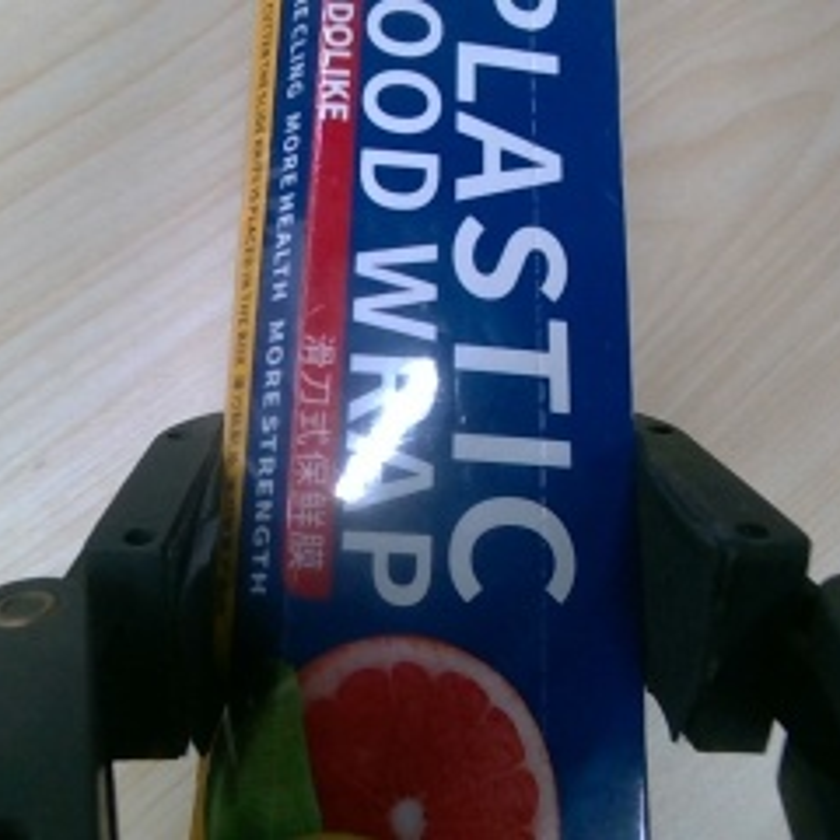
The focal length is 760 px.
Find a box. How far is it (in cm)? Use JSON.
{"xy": [428, 607], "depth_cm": 7.7}
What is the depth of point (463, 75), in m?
0.099
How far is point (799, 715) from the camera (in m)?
0.065
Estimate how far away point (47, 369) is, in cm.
18.5
